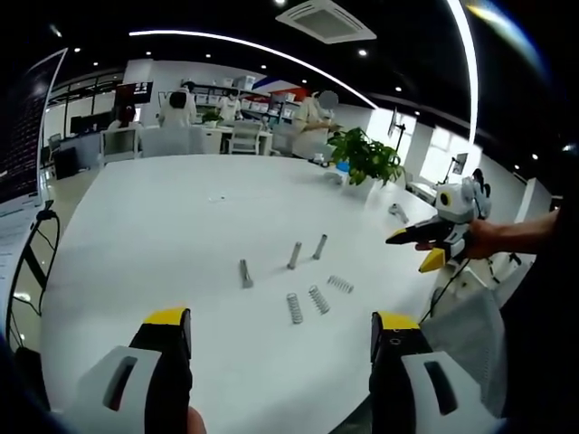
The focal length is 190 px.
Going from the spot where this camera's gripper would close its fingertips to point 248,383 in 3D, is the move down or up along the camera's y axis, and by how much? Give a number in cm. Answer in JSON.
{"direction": "down", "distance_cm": 13.0}

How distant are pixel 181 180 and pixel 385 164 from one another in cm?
86.3

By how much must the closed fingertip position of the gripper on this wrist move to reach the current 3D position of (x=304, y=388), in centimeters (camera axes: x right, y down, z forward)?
(2.1, 14.4, 5.7)

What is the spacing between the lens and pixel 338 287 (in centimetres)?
34.7

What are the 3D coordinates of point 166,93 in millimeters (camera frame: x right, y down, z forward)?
(-3168, -3520, 3461)

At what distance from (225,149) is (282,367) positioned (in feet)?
10.646

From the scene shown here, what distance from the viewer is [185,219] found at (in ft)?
1.387

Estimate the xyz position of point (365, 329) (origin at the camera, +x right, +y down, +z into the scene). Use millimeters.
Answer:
(135, 175, 267)

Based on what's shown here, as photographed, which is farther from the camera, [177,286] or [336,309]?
[336,309]

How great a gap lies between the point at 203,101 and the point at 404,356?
580.2cm

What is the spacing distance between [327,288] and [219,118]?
12.237ft

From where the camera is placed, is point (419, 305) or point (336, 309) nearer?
point (336, 309)

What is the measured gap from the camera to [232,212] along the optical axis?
1.650ft

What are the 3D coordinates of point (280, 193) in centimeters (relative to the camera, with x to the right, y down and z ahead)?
(-1.7, -11.5, 69.4)

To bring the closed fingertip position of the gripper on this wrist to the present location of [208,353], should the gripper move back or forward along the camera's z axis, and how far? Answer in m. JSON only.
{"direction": "forward", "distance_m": 0.071}

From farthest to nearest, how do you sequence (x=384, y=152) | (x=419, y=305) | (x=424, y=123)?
(x=424, y=123), (x=384, y=152), (x=419, y=305)

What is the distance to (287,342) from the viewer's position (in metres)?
0.230

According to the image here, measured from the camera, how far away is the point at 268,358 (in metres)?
0.203

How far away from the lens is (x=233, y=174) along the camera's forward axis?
2.591ft

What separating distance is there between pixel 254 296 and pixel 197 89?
5.705 m

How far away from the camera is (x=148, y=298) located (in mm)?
222

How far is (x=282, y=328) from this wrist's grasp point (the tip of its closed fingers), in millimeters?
162

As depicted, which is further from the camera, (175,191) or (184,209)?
(175,191)

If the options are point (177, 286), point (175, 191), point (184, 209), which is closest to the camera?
point (177, 286)

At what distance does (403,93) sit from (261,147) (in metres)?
4.157

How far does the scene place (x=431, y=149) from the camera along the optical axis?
388.6 cm

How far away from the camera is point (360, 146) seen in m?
0.780
